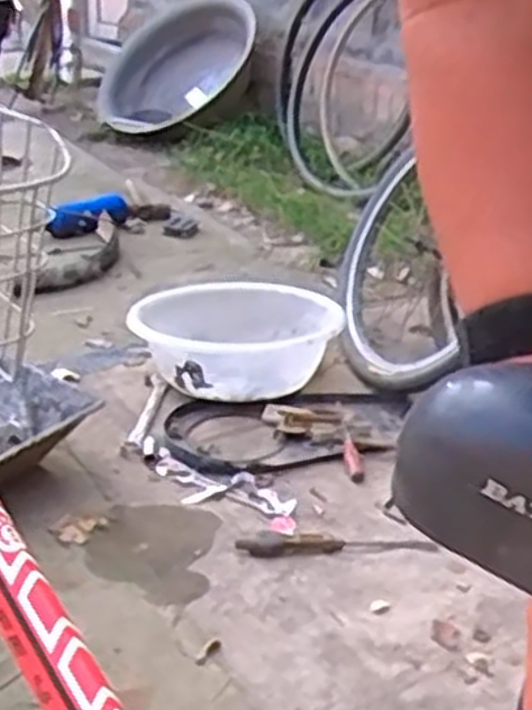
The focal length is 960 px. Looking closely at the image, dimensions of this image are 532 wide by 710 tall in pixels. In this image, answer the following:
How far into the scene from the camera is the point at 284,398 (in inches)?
56.48

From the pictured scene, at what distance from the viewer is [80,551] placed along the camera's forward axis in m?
1.151

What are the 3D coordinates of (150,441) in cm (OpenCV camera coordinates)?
(-16.1, 12.0, 133.8)

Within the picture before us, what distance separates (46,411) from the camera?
128.5 cm

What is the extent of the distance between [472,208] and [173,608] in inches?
30.44

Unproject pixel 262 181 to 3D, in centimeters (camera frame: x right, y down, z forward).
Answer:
(-1.1, -43.2, 238.1)

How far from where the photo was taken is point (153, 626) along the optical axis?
99.2 centimetres

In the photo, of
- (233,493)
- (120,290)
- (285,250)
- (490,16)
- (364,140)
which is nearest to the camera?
(490,16)

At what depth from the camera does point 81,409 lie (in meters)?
1.277

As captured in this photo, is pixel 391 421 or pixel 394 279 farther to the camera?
pixel 394 279

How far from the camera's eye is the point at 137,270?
76.01 inches

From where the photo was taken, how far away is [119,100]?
2.831m

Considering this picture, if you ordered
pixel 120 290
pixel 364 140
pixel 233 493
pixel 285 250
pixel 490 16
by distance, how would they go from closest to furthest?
pixel 490 16 → pixel 233 493 → pixel 120 290 → pixel 285 250 → pixel 364 140

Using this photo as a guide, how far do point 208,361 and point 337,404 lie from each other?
20.4 centimetres

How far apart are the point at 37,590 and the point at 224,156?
6.586 ft

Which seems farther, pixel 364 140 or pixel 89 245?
pixel 364 140

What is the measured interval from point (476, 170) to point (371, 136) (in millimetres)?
2219

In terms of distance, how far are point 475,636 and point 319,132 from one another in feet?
5.734

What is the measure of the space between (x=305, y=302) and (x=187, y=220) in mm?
712

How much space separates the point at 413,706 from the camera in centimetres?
93.5

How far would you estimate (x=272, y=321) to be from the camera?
5.165 feet

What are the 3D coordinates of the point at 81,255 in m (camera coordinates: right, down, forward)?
(-0.367, -0.198, 1.902)

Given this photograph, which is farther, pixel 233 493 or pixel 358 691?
pixel 233 493
